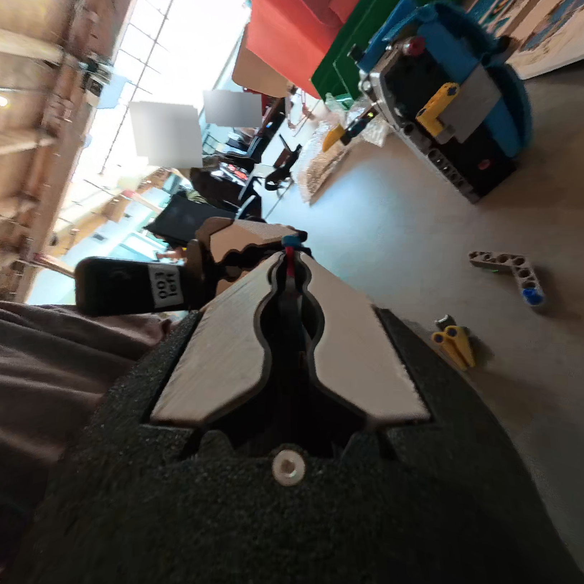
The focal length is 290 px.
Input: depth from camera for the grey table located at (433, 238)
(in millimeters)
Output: 225 millimeters
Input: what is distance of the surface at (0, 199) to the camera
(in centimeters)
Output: 458.6 centimeters
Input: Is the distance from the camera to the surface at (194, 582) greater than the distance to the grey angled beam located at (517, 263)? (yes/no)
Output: no
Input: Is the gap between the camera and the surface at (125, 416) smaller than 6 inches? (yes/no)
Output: yes
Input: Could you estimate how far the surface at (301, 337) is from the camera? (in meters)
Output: 0.306 meters
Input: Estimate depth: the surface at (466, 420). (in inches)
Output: 2.5 inches
